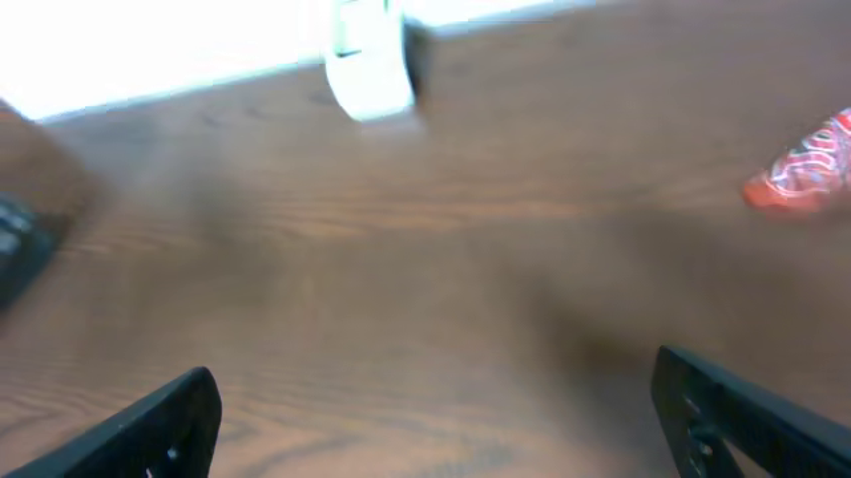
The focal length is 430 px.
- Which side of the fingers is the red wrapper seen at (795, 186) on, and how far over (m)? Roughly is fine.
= right 0.25
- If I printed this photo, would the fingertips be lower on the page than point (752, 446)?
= No
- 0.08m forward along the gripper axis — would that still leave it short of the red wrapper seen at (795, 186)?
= Yes
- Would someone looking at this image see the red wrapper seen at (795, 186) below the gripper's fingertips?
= No
